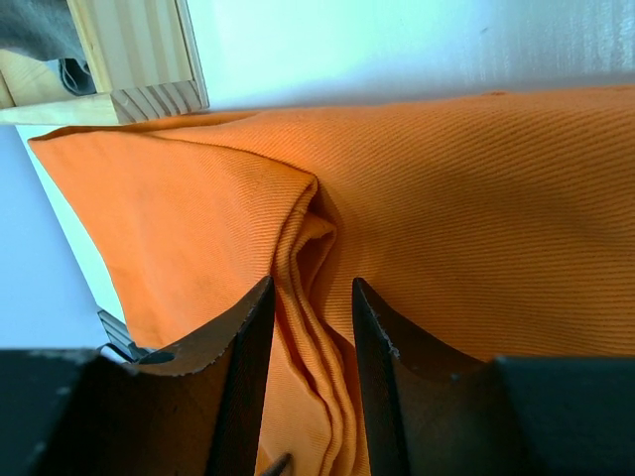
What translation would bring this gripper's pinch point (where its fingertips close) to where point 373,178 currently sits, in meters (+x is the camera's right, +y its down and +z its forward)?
(0.020, -0.037, -0.025)

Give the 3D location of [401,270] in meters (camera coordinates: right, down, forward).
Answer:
(0.029, 0.012, 0.138)

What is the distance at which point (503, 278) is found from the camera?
0.111 m

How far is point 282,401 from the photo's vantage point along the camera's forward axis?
0.687 feet

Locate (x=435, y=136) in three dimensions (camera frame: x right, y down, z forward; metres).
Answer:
(0.031, -0.027, 0.103)

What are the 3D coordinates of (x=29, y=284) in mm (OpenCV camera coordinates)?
(-559, 90, 741)

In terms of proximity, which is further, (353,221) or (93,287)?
(93,287)

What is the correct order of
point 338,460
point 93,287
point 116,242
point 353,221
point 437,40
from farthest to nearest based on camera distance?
point 93,287
point 116,242
point 338,460
point 353,221
point 437,40

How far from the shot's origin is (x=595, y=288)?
3.77 inches

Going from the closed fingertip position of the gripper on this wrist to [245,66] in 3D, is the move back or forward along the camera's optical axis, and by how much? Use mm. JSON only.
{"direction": "forward", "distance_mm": 35}

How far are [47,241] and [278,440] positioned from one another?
745mm

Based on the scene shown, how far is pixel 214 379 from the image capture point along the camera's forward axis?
0.205ft

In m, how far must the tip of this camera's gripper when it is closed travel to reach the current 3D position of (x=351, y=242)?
0.023

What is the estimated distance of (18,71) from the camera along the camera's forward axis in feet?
1.571

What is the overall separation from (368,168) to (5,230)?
84.0cm

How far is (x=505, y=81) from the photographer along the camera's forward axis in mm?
108

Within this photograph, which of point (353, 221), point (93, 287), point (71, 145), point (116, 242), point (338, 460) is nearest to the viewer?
point (353, 221)

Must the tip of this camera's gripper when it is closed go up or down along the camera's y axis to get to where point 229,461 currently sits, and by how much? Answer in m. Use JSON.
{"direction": "down", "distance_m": 0.027}

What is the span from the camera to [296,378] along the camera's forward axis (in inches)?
7.11

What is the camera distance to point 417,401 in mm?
52

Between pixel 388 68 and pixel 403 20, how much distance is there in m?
0.015

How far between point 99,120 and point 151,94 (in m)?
0.035

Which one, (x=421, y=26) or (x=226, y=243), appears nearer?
(x=421, y=26)

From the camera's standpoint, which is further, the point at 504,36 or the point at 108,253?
the point at 108,253

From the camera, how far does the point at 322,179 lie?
5.62 inches

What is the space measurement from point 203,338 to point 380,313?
0.045 m

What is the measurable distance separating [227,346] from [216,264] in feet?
0.571
